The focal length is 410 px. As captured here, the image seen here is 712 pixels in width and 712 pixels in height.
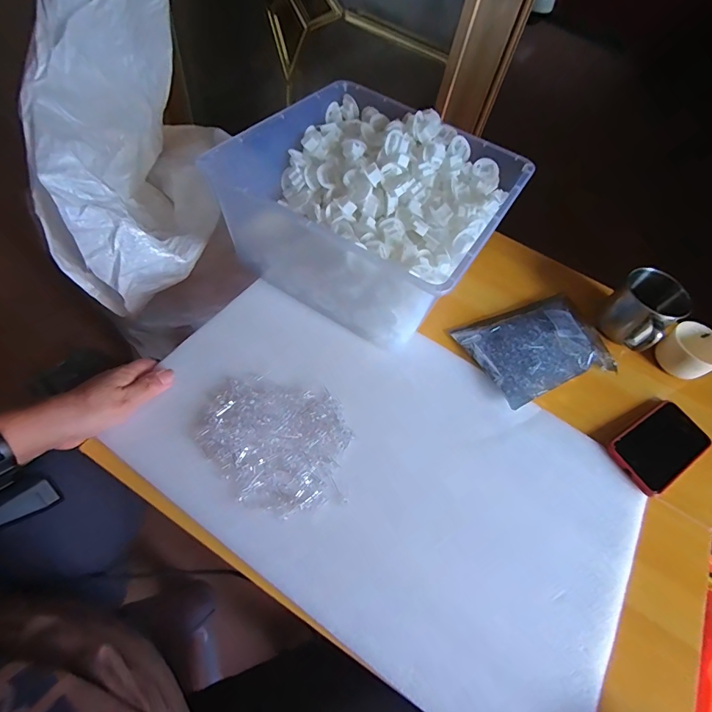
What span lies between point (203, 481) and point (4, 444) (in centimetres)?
16.0

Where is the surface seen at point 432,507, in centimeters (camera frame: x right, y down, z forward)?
(7.6, 14.9, 40.6)

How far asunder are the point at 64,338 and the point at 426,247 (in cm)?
90.0

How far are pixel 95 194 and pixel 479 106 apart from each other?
626mm

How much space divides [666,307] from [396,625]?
50.3 cm

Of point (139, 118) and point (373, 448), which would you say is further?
point (139, 118)

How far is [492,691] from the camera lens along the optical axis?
0.33 m

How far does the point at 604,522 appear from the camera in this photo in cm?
41.8

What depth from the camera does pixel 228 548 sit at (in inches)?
14.71

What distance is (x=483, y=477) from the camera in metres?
0.43

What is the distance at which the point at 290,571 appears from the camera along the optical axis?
0.36 m

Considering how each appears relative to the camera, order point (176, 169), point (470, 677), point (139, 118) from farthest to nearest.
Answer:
point (176, 169), point (139, 118), point (470, 677)

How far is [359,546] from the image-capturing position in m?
0.38

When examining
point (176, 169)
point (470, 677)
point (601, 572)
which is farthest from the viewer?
point (176, 169)

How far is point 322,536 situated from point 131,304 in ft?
1.45

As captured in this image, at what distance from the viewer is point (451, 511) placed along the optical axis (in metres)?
0.41

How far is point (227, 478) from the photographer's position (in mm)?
393

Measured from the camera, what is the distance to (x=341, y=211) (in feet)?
1.67

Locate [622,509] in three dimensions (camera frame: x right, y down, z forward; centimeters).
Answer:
(27.9, 16.0, 43.2)

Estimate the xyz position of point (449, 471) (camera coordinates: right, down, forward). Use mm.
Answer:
(97, 120, 429)

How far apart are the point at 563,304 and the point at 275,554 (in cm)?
48.6

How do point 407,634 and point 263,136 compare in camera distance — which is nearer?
point 407,634

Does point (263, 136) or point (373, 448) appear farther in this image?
point (263, 136)
